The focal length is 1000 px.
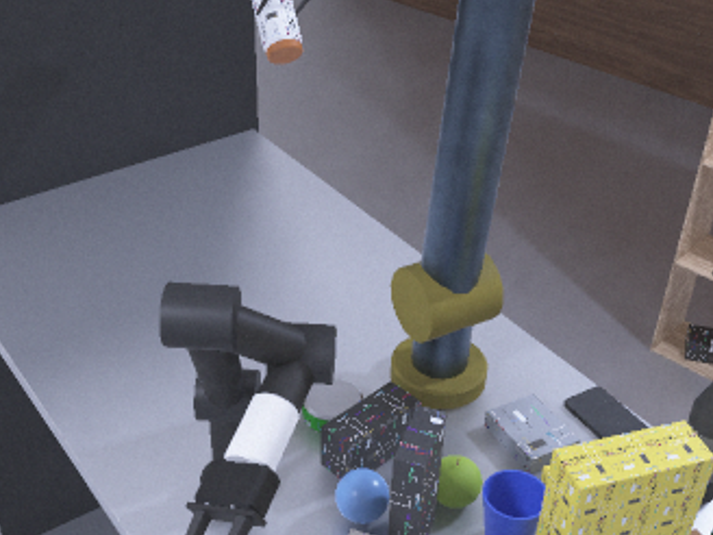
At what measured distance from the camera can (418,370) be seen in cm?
144.4

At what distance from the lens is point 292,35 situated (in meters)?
1.62

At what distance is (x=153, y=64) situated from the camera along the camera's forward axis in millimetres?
1902

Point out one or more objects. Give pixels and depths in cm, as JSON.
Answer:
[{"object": "box", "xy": [620, 509], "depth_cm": 109.9}, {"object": "ball", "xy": [361, 496], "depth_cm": 121.5}]

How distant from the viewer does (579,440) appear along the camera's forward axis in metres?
1.35

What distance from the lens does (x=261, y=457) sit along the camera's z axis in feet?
3.26

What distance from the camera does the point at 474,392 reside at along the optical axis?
1.43 m

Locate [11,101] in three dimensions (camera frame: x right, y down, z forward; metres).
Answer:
(-0.609, -0.294, 1.766)

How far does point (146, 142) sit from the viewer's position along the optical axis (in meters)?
1.98

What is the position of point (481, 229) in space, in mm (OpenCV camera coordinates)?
(159, -48, 1285)

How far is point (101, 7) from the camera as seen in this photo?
178.4cm

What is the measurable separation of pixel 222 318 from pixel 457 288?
460 mm
